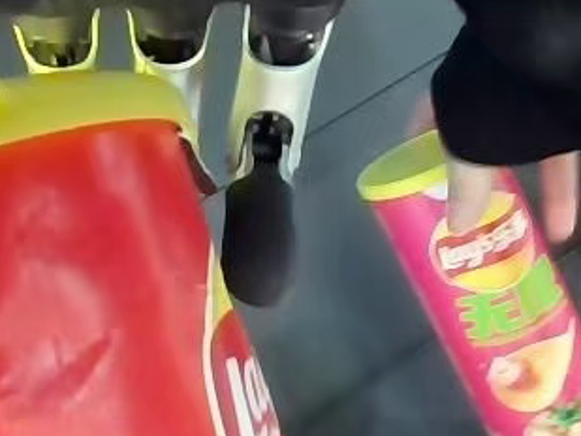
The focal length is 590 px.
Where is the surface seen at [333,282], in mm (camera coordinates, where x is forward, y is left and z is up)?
(484, -32, -50)

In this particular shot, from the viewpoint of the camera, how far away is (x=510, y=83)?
24.3 cm

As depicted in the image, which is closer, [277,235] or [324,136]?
[277,235]

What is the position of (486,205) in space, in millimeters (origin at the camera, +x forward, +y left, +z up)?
(294, -84, 6)

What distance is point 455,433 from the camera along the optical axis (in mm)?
405

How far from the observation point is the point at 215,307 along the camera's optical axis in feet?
0.308

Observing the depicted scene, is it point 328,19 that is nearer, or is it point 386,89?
point 328,19

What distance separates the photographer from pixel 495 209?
0.976 feet

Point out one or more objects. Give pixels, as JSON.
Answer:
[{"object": "pink tube", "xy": [504, 318]}]

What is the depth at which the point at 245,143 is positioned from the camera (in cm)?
12.4

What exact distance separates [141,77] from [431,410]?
1.253 ft

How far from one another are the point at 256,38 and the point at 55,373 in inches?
2.76

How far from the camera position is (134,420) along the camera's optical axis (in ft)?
0.276

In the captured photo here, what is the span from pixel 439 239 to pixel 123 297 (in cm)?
24.1

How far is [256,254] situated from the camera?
0.390 ft

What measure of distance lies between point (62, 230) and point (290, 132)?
60 mm

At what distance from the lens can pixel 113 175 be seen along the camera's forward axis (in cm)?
8.4

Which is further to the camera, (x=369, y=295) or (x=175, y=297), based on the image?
(x=369, y=295)
